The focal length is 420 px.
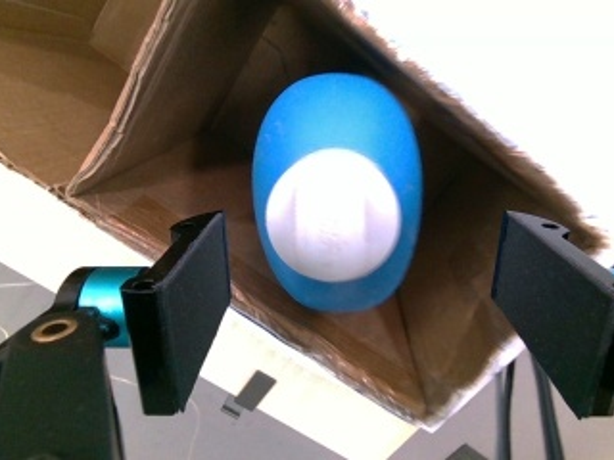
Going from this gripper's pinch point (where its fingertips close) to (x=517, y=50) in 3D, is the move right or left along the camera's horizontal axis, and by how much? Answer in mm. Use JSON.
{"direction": "right", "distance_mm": 120}

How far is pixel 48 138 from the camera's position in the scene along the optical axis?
16.7 cm

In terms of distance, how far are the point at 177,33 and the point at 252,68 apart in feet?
0.499

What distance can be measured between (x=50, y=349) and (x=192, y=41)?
12.1 cm

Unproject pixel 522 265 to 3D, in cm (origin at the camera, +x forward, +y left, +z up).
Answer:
(8.8, -4.7, -0.8)

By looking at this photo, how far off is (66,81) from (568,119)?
11.92 inches

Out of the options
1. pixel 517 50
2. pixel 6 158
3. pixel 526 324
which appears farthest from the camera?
pixel 517 50

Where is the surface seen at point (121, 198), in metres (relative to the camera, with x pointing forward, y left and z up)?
(0.161, 0.070, 0.012)

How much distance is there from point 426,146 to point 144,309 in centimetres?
24.4

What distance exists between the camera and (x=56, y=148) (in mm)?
164

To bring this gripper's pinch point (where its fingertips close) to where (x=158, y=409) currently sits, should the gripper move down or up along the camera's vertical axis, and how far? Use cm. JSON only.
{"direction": "down", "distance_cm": 3.1}

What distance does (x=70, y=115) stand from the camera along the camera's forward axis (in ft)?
0.630

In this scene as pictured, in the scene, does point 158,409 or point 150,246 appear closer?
point 158,409

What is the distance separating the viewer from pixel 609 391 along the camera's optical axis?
0.068 meters

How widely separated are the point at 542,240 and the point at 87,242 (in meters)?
0.355

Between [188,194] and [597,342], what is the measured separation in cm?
17.0

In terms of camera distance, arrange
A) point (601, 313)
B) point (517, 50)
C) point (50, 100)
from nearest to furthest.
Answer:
1. point (601, 313)
2. point (50, 100)
3. point (517, 50)

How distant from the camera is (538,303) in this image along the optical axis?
0.270 feet

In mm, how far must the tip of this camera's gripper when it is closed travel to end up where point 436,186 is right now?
191

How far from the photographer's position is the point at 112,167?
0.155 metres

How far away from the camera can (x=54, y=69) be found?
0.222 metres

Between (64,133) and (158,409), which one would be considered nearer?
(158,409)

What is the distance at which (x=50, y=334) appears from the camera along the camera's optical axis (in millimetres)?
69

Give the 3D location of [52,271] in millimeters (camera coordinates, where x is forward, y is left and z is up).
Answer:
(367, 218, -36)

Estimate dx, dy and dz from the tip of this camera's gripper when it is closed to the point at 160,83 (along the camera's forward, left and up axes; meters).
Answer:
(0.034, 0.065, 0.052)

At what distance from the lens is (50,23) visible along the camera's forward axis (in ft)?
0.832

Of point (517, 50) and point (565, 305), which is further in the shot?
point (517, 50)
